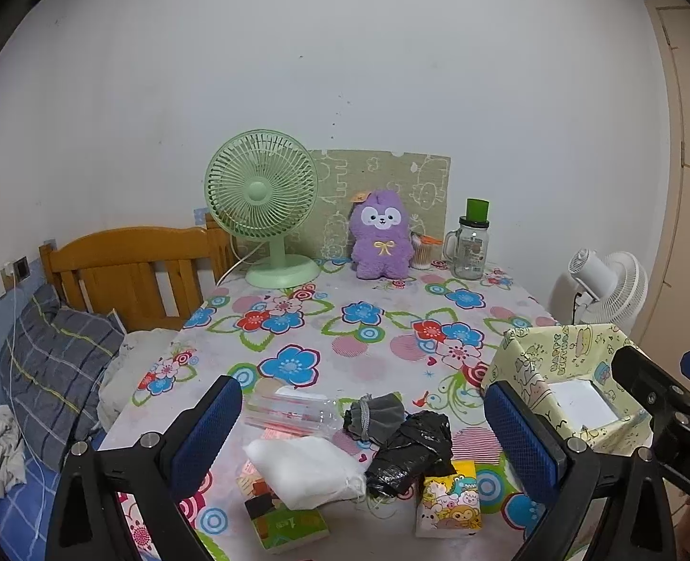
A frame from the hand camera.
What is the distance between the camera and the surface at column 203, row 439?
The depth is 73 mm.
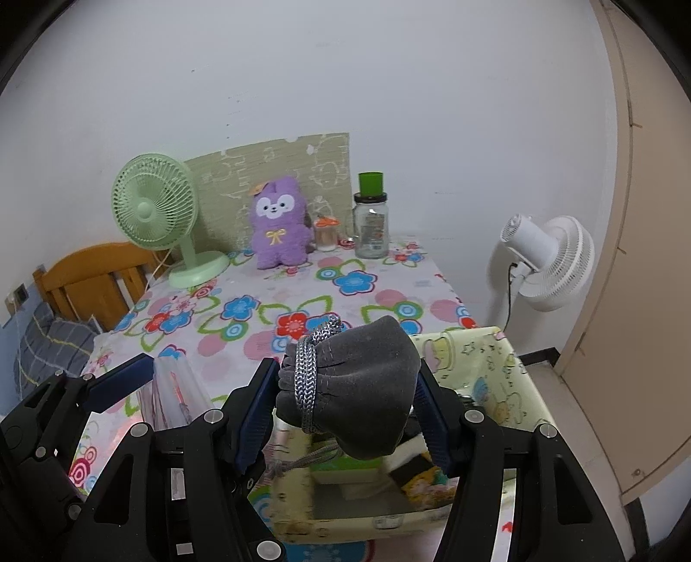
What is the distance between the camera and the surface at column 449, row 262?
The depth is 764 mm.
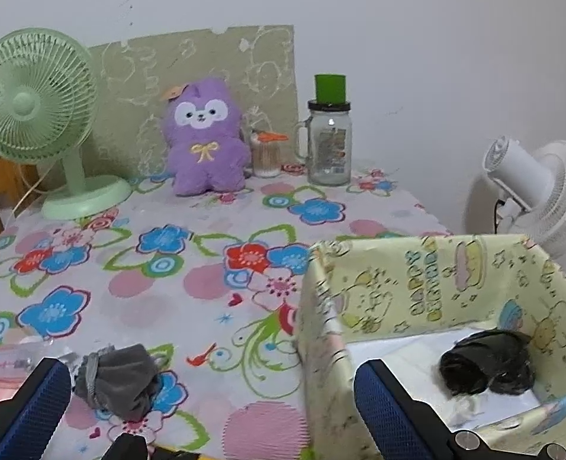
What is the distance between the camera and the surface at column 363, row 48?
The depth is 665 mm.
